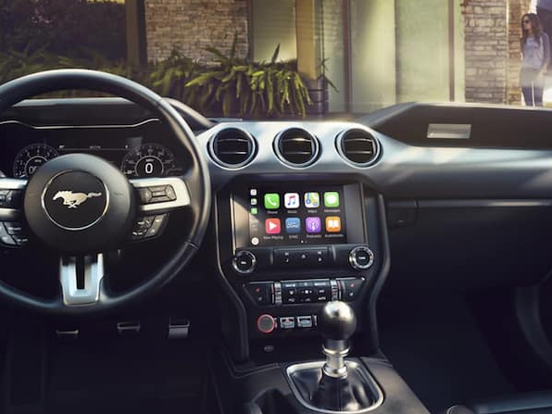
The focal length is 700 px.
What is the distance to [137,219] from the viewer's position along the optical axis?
1468 mm

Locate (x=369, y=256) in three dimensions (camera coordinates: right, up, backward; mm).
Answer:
(249, -131, -1879)

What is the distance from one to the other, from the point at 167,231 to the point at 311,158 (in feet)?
1.44

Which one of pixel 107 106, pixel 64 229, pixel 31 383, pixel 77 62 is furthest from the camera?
pixel 77 62

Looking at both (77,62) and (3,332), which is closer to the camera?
(3,332)

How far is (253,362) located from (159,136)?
25.3 inches

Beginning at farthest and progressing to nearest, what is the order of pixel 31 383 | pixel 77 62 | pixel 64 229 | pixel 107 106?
pixel 77 62
pixel 31 383
pixel 107 106
pixel 64 229

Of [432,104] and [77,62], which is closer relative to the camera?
[432,104]

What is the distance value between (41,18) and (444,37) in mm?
5884

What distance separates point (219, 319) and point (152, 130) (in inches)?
24.0

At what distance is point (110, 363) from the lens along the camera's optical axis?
7.51ft

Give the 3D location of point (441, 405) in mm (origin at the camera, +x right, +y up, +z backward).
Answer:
(544, -652, -2321)

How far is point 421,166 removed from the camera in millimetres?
2035

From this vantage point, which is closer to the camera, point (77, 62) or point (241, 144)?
point (241, 144)

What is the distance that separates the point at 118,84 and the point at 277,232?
0.62 meters

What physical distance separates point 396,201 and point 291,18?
316 inches

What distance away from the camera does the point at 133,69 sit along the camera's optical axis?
9487 millimetres

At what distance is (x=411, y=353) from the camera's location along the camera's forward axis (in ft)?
8.16

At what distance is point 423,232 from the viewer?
216 centimetres

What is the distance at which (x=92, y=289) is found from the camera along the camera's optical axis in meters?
1.42

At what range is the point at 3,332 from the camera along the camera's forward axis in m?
2.26

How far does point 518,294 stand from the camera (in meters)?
2.48

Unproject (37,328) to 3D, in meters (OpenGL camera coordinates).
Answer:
(-0.76, -0.39, -2.23)
